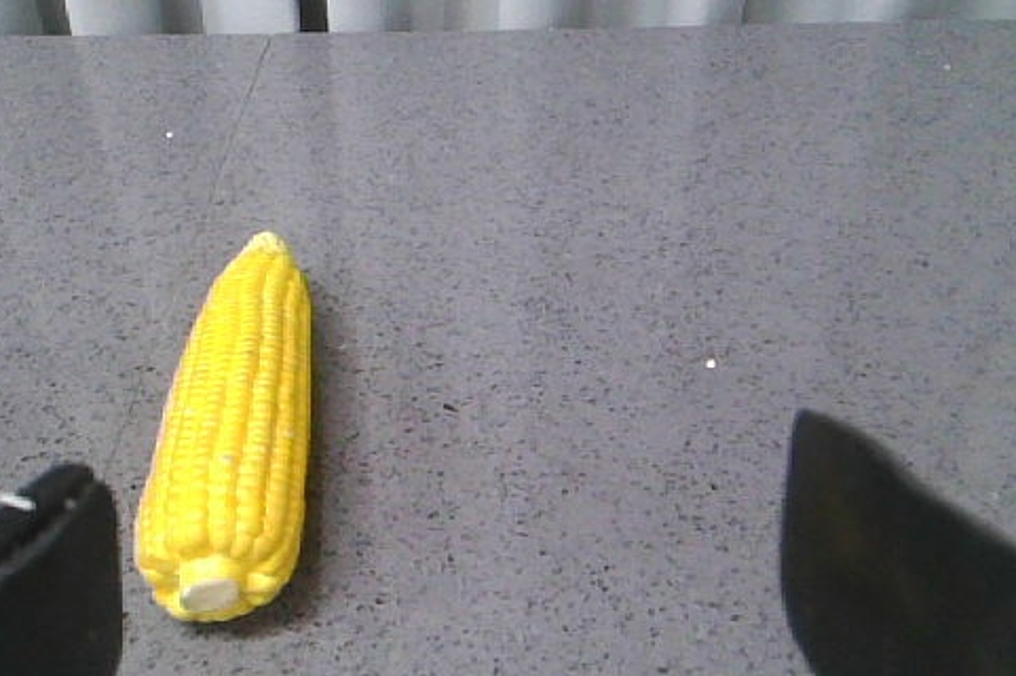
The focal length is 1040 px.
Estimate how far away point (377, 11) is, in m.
0.699
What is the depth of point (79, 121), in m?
0.596
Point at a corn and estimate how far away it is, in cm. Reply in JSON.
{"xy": [220, 512], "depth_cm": 29.8}
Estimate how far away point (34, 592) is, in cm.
9.5
